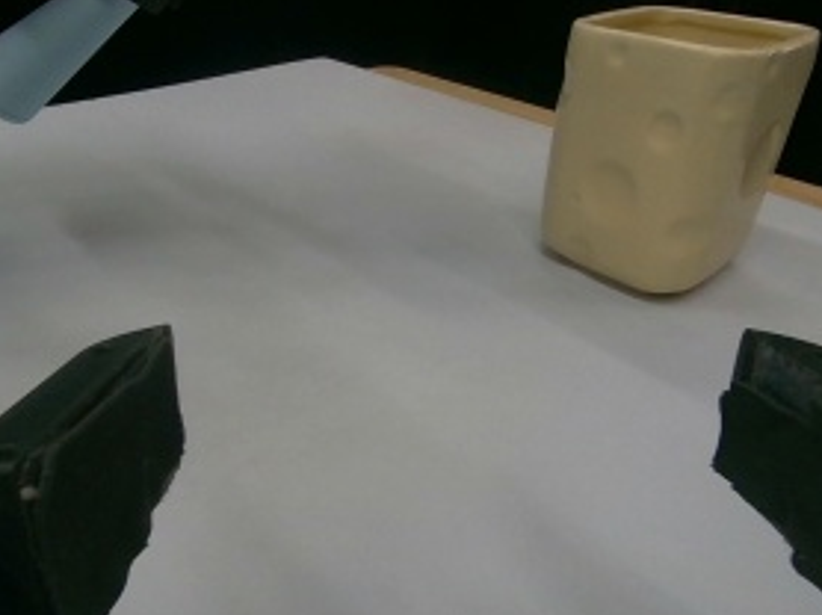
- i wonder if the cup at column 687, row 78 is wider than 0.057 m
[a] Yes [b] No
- a
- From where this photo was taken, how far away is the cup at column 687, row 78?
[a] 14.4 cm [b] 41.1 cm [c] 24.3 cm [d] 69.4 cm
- c
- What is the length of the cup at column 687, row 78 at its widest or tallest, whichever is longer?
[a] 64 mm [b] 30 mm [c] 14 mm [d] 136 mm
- d
